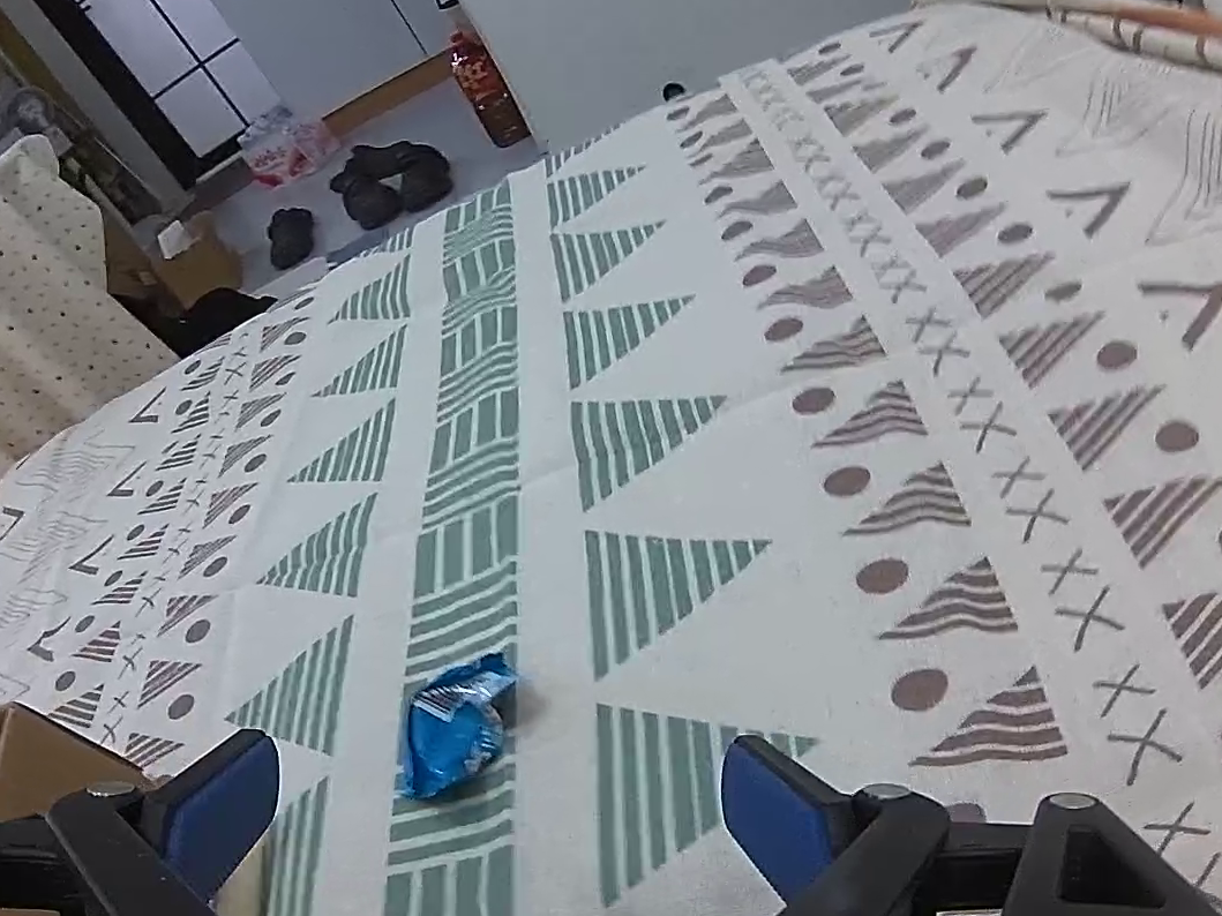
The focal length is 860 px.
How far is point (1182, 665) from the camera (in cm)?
18.4
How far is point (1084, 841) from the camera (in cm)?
7.3
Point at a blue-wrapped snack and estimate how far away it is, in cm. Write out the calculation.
Position in the image: (450, 727)
Edge pixels: (440, 795), (468, 663)
Apparent span = √((468 − 440)² + (795 − 663)²) = 135 px
Physical span ≈ 4.8 cm
Depth = focal length × physical span / apparent span = 860 × 4.8 / 135 = 30.6 cm
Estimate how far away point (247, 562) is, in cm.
45.2
